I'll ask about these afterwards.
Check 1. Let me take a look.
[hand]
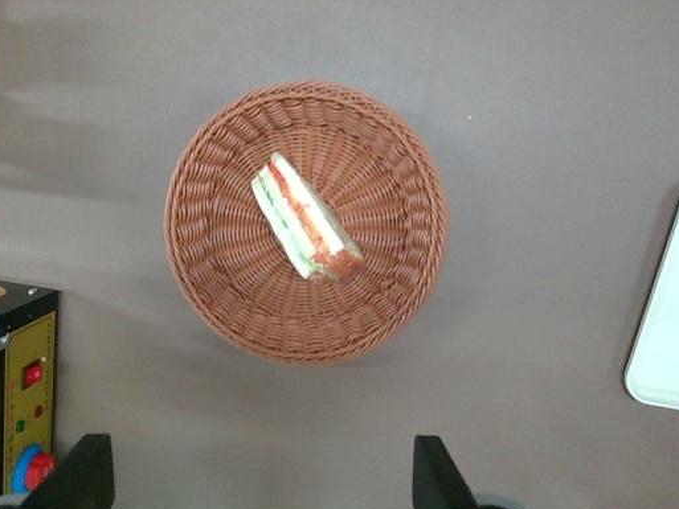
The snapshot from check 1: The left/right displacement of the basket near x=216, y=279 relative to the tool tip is 0.09 m left.
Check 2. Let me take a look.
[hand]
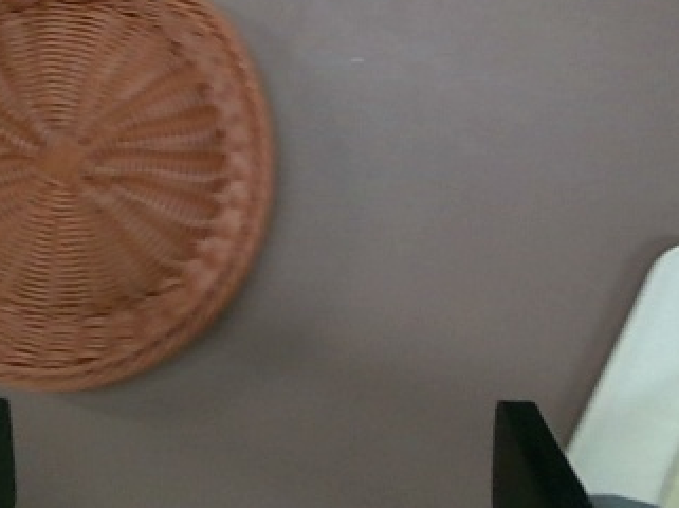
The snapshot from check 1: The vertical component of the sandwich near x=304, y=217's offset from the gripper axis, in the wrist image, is 0.06 m up.
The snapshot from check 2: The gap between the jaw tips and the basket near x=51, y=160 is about 0.44 m.
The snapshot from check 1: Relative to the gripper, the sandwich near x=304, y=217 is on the right.
